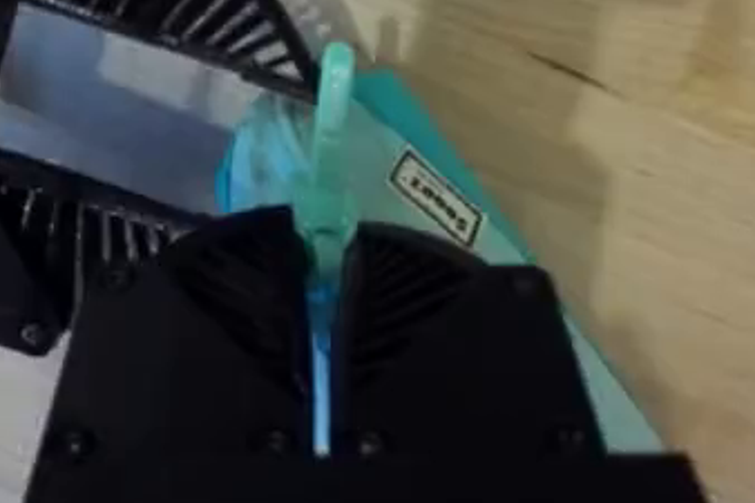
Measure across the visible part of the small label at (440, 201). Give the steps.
True size ≈ 3.0 cm
Opposite edges: (396, 163), (477, 233)
Size in pixels = √((477 - 396)² + (233 - 163)²) = 107 px
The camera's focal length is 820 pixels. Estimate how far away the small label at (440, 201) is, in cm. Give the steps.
Depth = focal length × true size / size in pixels = 820 × 3.0 / 107 = 23.0 cm
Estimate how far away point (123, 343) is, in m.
0.149
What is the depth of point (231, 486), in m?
0.115
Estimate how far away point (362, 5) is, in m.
0.287
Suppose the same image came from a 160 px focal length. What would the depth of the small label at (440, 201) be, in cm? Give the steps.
Depth = focal length × true size / size in pixels = 160 × 3.0 / 107 = 4.5 cm
